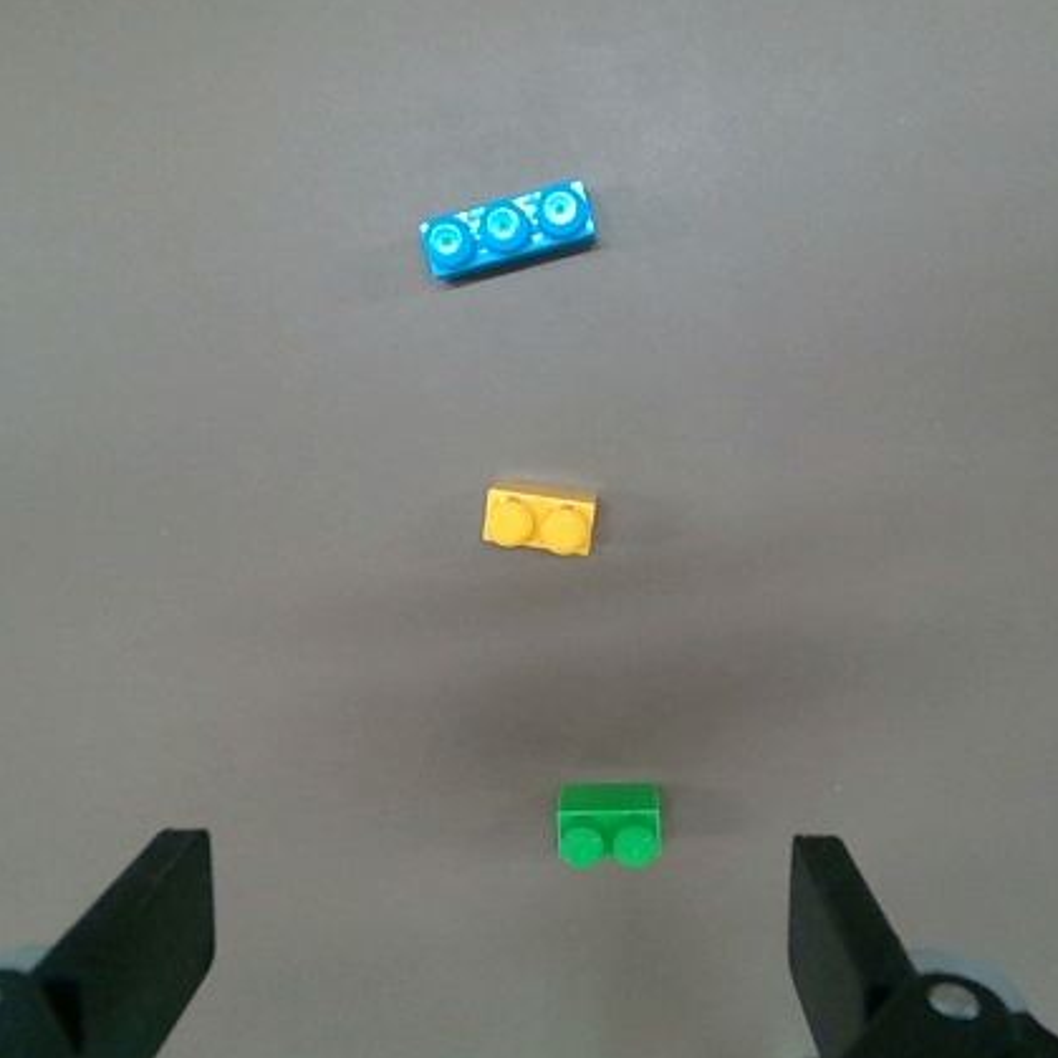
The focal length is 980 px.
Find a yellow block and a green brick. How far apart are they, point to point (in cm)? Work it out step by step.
Yellow block: pixel (546, 518), depth ≈ 56.1 cm
Green brick: pixel (607, 816), depth ≈ 59.8 cm
Offset across the image ≈ 18.7 cm
Depth offset = 59.8 - 56.1 = 3.7 cm
Straight-line distance = √(offset across the image² + depth offset²) = √(18.7² + 3.7²) = 19.1 cm
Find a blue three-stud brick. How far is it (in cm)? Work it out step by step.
Position in the image: (478, 241)
Opposite edges: (428, 255), (591, 209)
Size in the image = √((591 - 428)² + (255 - 209)²) = 169 px
Physical size ≈ 9.2 cm
Depth = focal length · physical size / size in the image = 980 · 9.2 / 169 = 53.3 cm
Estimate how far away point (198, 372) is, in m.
0.59
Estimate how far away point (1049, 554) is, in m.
0.60
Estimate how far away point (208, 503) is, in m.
0.61
